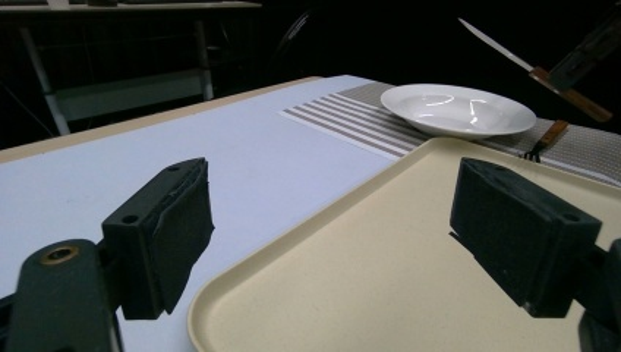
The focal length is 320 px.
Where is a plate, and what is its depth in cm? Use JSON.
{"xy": [457, 110], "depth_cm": 51.7}
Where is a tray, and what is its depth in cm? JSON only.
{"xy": [380, 242], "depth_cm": 26.2}
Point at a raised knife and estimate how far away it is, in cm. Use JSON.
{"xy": [533, 69], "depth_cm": 37.4}
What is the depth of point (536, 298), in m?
0.07
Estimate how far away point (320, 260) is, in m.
0.24
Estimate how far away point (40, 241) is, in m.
0.26
